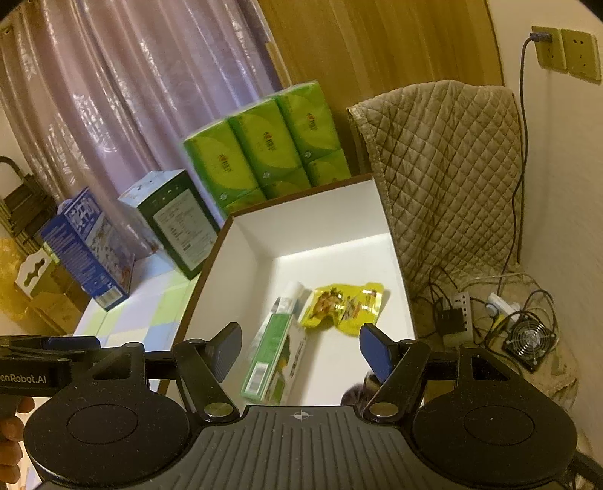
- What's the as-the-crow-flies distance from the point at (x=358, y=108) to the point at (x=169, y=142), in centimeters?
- 123 centimetres.
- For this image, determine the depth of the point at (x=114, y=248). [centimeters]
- 67 centimetres.
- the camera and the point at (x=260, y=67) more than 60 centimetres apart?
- Yes.
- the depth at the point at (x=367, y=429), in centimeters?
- 5 centimetres.
